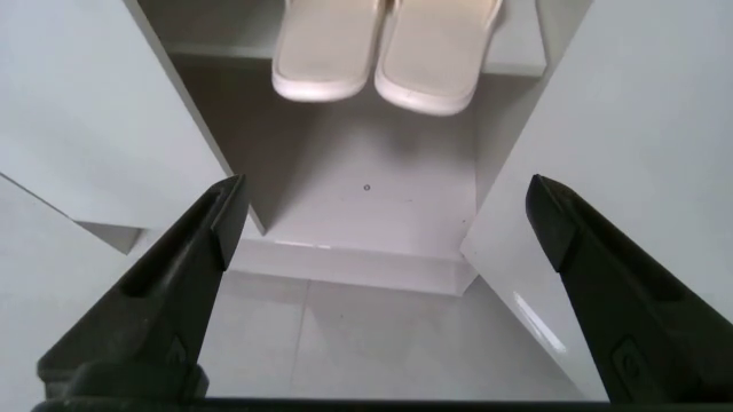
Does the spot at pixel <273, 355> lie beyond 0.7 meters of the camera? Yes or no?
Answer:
no
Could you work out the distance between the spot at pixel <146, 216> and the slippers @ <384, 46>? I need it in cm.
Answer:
32.1 centimeters
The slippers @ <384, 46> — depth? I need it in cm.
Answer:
24.3 centimeters
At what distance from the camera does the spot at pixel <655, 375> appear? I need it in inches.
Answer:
2.8 inches
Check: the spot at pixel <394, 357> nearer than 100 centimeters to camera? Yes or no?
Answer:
yes
